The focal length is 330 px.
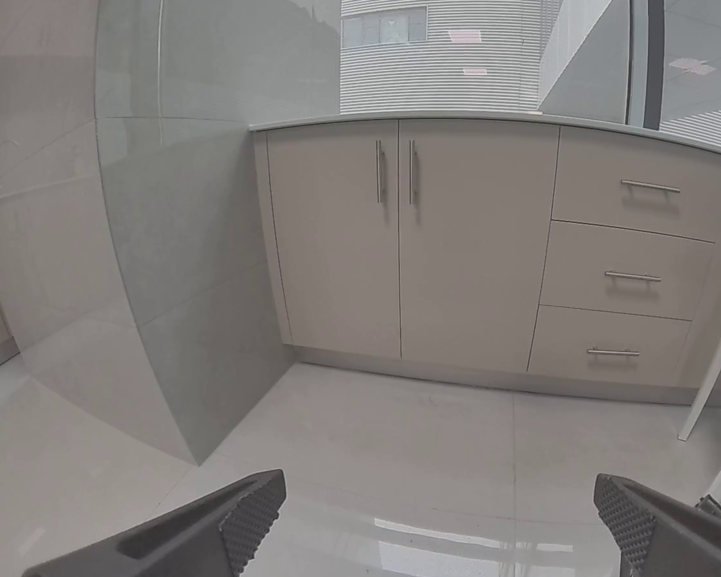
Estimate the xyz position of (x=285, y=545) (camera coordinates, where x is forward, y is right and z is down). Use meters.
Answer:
(0.571, -0.176, 0.511)

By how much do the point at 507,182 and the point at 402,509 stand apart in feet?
2.548

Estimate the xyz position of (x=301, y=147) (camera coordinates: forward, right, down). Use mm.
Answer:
(868, -164, -371)

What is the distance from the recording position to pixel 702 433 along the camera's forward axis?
0.598 metres

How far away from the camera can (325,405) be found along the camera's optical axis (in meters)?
0.992

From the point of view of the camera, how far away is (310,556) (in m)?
0.547

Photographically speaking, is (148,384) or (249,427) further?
(249,427)

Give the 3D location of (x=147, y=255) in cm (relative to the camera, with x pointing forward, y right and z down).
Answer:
(65.1, -44.0, -7.2)

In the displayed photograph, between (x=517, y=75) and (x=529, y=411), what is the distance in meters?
1.184

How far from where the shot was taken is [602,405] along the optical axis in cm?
82.1

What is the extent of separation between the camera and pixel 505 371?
88.2cm

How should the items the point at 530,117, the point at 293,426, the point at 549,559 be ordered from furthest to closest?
the point at 293,426 → the point at 530,117 → the point at 549,559

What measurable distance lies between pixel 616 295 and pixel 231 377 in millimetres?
1057

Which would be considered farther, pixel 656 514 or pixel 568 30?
pixel 568 30

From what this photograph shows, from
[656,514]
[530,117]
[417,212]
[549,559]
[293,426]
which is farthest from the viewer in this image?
[293,426]

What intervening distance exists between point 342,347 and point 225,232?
48.4 centimetres

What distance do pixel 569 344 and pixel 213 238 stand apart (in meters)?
0.969

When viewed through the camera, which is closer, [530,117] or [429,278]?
[530,117]

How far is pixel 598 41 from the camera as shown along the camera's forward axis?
853 millimetres

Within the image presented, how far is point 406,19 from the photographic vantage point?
1117mm

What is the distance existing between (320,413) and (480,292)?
57.6 cm

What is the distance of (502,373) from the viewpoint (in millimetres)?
934

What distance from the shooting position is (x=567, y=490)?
1.928ft
